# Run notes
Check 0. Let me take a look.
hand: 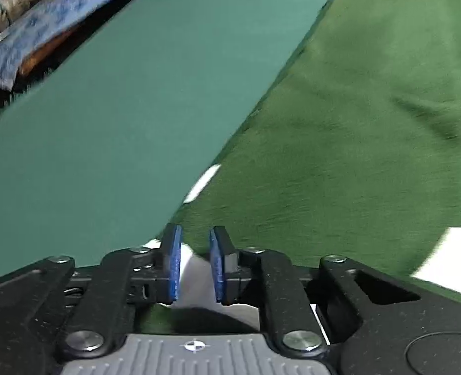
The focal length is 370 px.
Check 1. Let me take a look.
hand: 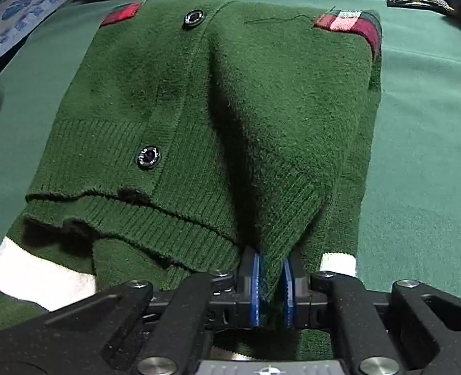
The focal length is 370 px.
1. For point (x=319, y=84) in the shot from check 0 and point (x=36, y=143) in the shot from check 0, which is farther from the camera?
point (x=36, y=143) in the shot from check 0
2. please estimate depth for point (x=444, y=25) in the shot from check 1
approximately 10.3 inches
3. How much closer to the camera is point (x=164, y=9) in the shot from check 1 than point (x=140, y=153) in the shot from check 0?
1.5 inches
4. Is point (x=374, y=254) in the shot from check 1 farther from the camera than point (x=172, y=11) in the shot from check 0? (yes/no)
no
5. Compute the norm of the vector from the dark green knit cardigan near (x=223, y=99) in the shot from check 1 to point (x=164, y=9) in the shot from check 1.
approximately 3.5 inches
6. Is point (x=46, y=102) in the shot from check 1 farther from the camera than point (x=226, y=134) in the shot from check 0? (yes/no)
yes
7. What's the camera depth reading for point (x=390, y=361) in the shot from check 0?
approximately 2.2 inches
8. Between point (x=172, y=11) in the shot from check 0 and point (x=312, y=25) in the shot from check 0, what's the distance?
approximately 6.5 inches
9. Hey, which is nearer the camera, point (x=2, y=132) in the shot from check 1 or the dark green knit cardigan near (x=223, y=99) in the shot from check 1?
the dark green knit cardigan near (x=223, y=99) in the shot from check 1
